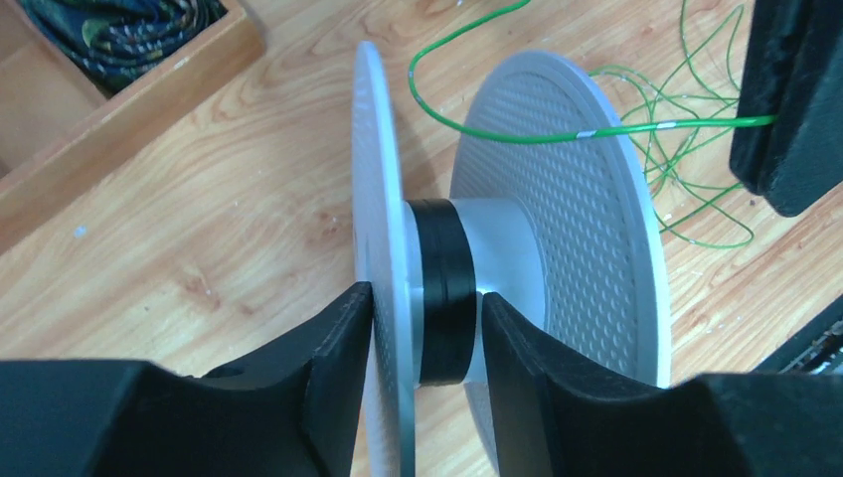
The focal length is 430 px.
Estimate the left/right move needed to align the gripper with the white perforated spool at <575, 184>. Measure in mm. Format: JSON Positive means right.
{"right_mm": 48}

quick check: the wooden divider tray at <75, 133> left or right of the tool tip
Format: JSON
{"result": "left"}

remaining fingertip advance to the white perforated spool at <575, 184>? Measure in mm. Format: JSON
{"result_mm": 24}

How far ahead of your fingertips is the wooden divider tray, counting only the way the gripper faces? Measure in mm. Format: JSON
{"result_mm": 101}

